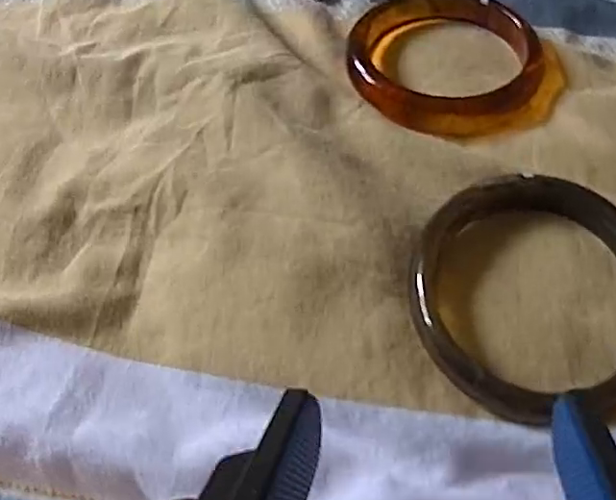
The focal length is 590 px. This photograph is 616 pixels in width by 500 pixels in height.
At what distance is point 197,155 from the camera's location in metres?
0.194

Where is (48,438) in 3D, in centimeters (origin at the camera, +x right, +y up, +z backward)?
(-7.7, -5.3, -15.3)

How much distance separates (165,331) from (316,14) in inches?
5.65

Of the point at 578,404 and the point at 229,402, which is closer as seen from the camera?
the point at 578,404

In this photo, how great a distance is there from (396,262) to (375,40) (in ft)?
0.325

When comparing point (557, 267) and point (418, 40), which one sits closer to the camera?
point (557, 267)

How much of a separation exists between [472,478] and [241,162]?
0.386ft

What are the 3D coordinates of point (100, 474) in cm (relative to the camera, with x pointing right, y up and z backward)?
(-6.0, -6.0, -14.8)

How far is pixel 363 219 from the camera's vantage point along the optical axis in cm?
17.5

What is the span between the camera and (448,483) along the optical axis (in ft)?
0.451

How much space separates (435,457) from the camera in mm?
141

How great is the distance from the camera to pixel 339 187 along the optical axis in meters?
0.180

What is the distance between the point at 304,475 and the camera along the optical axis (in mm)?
104

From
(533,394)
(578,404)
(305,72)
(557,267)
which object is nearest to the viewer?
(578,404)

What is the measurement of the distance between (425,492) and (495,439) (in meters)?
0.023

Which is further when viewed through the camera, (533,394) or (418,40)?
(418,40)

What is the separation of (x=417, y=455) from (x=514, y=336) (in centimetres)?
4.3

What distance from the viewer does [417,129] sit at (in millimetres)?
199

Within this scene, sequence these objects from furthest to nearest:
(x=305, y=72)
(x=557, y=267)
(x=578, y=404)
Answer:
1. (x=305, y=72)
2. (x=557, y=267)
3. (x=578, y=404)

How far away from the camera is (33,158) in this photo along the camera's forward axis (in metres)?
0.208

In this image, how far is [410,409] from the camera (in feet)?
0.485

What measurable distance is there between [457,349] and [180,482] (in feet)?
0.269

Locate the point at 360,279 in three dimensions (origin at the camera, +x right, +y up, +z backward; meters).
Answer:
(0.015, -0.008, -0.166)
